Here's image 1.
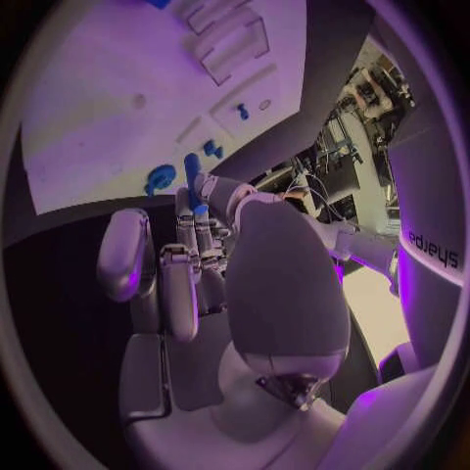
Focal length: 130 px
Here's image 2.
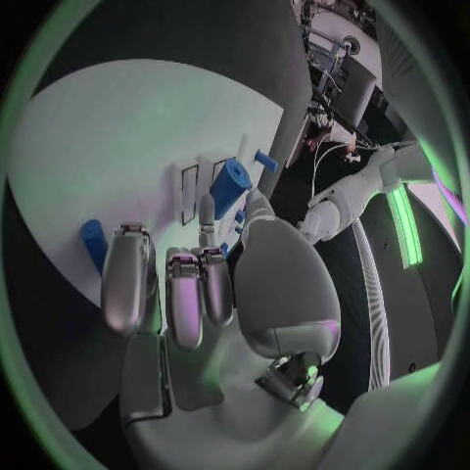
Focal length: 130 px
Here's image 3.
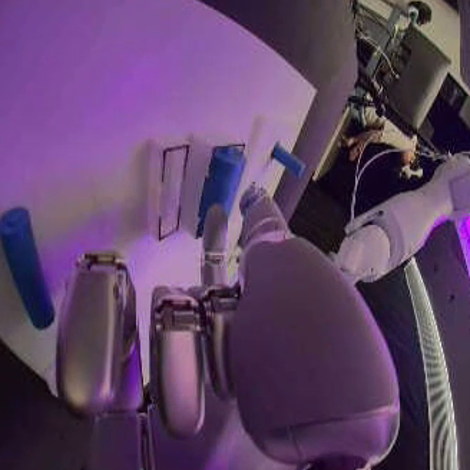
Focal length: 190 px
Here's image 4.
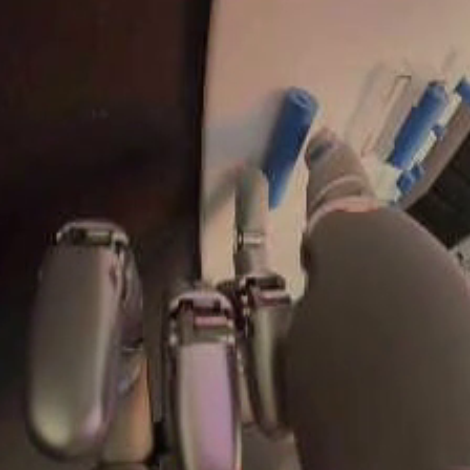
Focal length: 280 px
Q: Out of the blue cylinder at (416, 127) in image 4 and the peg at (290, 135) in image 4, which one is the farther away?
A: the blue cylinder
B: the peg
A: A
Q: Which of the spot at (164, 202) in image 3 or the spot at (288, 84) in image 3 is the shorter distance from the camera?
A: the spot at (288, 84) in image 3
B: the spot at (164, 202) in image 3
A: B
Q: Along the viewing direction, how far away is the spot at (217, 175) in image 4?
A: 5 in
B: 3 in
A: A
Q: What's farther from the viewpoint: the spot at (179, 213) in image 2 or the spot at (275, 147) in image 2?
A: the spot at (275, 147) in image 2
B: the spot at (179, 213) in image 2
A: A
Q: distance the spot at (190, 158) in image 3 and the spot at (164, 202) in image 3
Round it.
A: 1 in.
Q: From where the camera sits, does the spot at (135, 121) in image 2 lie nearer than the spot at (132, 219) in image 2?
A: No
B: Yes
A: B
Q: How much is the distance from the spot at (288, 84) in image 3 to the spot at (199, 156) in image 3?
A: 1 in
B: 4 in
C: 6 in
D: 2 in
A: C
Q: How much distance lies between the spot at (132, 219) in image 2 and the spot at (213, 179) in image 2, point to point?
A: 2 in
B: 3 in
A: B
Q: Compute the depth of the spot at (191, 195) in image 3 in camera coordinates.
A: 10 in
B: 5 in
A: B
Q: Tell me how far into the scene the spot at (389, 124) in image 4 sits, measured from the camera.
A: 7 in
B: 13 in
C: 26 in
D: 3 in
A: A
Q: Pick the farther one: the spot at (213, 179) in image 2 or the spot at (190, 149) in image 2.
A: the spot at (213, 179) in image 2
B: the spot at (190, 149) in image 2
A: A
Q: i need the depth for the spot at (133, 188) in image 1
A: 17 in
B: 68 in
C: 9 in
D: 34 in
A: C
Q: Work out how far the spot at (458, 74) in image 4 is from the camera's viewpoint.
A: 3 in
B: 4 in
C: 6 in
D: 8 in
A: D
